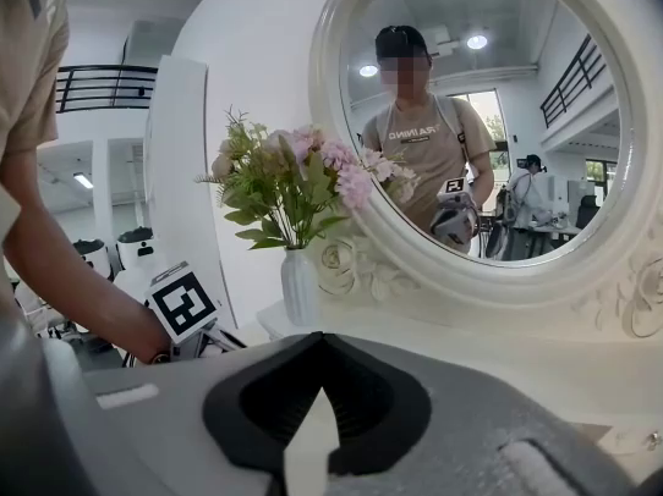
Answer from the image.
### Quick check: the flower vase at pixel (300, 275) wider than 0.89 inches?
yes

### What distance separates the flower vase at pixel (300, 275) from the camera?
0.268 meters

